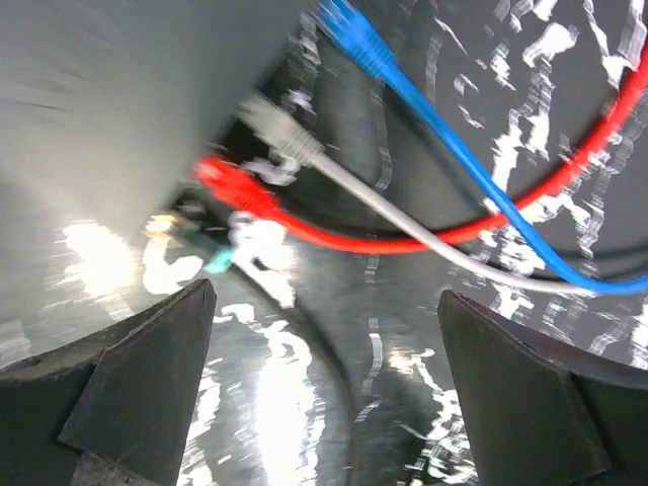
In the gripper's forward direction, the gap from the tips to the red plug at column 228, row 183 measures 39 mm.
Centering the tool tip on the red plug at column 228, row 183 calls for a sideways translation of 37 mm left.
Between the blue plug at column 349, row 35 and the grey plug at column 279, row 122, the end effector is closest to the grey plug.
